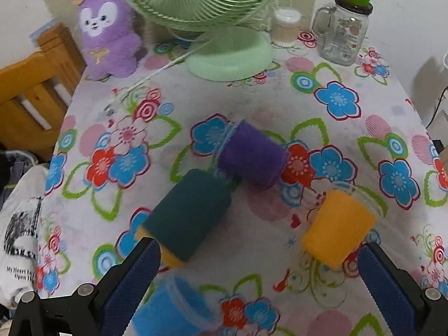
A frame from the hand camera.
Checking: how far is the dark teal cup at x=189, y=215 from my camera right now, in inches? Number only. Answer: 9.6
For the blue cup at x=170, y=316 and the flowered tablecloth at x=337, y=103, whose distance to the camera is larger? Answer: flowered tablecloth
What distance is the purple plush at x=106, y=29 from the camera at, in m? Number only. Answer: 0.315
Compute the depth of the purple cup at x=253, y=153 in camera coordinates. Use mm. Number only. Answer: 270
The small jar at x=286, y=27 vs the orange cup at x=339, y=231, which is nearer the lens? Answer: orange cup
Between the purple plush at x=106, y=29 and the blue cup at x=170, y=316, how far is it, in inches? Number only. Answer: 18.2
